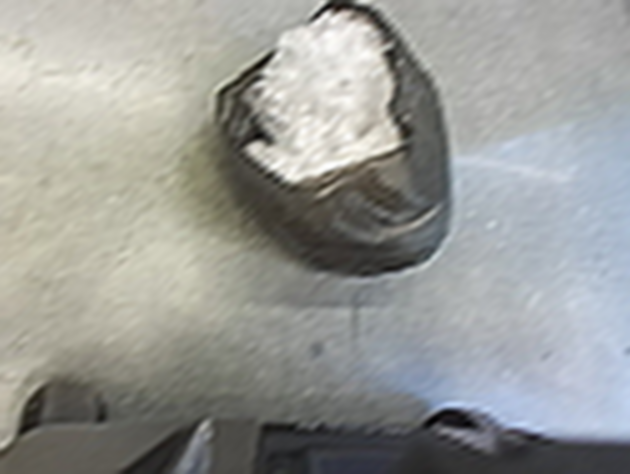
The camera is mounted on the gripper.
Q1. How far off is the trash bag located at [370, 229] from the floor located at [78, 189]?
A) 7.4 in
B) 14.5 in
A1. B) 14.5 in

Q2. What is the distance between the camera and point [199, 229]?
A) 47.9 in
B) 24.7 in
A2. B) 24.7 in

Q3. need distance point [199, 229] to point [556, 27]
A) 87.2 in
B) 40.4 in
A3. B) 40.4 in

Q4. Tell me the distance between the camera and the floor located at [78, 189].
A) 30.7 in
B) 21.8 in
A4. B) 21.8 in

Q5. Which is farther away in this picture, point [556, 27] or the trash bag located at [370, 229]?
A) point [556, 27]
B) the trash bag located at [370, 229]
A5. A) point [556, 27]

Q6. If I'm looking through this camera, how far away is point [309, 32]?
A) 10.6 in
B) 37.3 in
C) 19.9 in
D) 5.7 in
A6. C) 19.9 in

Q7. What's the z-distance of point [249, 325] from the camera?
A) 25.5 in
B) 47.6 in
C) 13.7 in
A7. A) 25.5 in

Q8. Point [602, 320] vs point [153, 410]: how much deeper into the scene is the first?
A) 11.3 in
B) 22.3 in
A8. B) 22.3 in

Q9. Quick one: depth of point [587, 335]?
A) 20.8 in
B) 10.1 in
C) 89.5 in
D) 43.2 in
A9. D) 43.2 in

